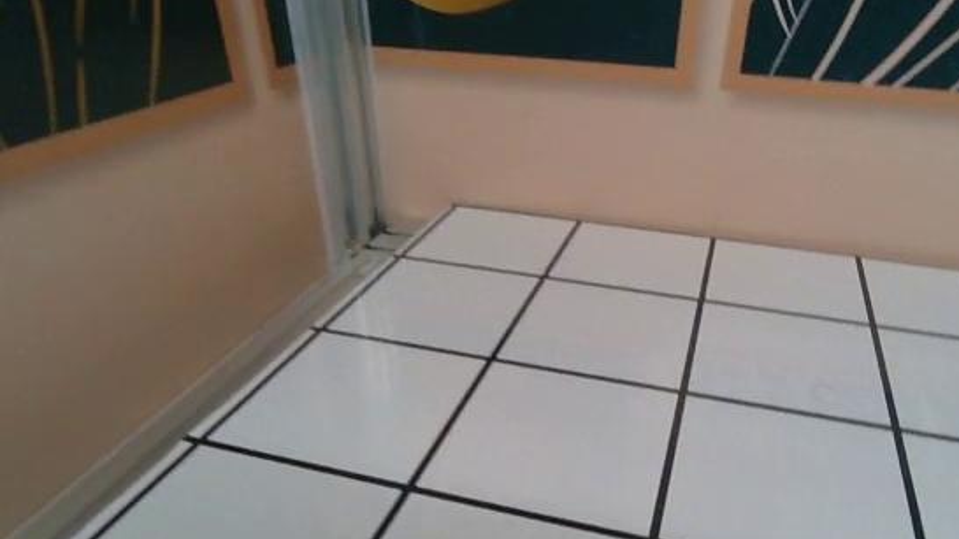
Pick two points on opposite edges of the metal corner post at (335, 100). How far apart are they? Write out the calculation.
Physical size ≈ 4.9 cm
Endpoints: (304, 105), (370, 96)
Apparent size = √((370 - 304)² + (105 - 96)²) = 67 px
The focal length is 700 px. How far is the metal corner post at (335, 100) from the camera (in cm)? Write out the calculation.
Distance = focal length · physical size / apparent size = 700 · 4.9 / 67 = 51.2 cm
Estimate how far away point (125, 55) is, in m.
0.338
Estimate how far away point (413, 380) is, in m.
0.344
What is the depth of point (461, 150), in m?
0.519
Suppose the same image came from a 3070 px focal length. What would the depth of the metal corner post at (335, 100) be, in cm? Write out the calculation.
Distance = focal length · physical size / apparent size = 3070 · 4.9 / 67 = 224.5 cm
